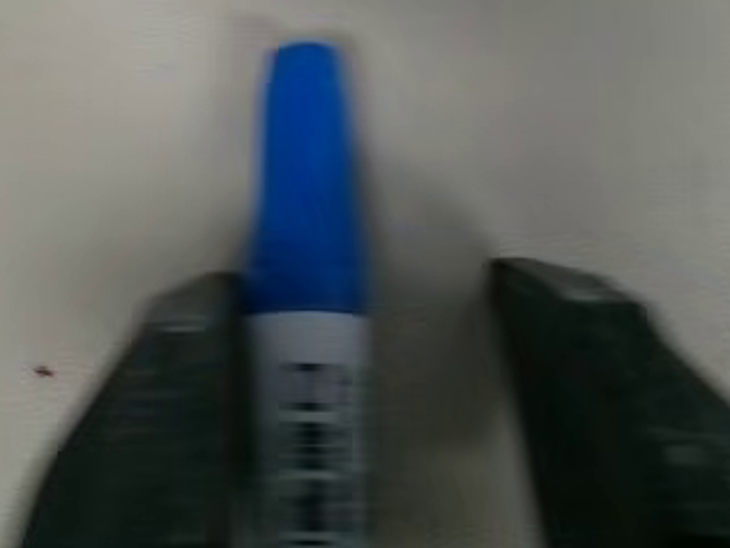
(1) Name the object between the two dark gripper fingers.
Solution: A marker
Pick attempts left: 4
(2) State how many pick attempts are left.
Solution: 4 pick attempts
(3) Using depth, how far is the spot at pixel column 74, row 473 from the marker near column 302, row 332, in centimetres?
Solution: 3.2 cm.
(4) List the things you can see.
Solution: A marker, two dark gripper fingers and a pale surface
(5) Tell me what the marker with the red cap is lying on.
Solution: The marker's cap is blue, not red; it's on a pale surface
